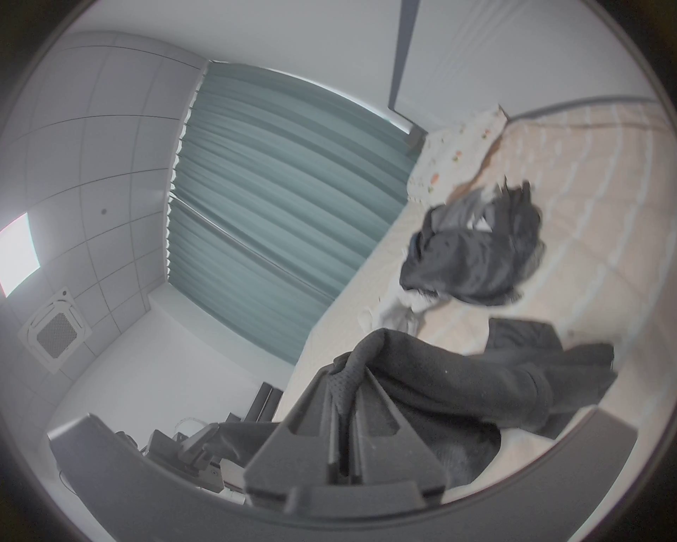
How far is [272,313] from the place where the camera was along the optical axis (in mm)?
2319

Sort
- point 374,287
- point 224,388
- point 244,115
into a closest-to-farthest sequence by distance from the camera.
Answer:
point 374,287 < point 244,115 < point 224,388

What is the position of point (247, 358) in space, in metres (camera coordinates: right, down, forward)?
(-1.409, 1.350, 2.501)

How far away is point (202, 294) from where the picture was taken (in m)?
2.456

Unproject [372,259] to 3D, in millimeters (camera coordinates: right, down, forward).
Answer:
(235, -82, 1217)

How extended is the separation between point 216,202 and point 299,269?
121.0 centimetres

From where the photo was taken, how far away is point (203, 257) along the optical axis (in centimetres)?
210.3

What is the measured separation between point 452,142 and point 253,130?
167.9 cm

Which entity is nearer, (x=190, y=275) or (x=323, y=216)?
(x=323, y=216)

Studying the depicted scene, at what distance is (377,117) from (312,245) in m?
1.279

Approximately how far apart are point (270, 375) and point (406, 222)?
2.802 meters

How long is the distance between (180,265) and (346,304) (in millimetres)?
2748

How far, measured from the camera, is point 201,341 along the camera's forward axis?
229.9cm

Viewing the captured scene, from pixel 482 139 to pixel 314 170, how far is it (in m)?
1.320

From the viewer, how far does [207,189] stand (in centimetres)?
167.0

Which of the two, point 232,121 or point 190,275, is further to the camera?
point 190,275

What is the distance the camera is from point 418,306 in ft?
1.235

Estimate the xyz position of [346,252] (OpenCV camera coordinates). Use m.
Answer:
(0.085, -0.178, 1.756)

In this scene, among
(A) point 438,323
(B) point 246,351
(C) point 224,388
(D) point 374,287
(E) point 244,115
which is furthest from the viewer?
(B) point 246,351

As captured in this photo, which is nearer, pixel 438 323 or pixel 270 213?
pixel 438 323

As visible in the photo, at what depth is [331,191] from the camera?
1517mm

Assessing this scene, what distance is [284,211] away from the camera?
1.663m

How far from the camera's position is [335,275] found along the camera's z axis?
1.892 meters
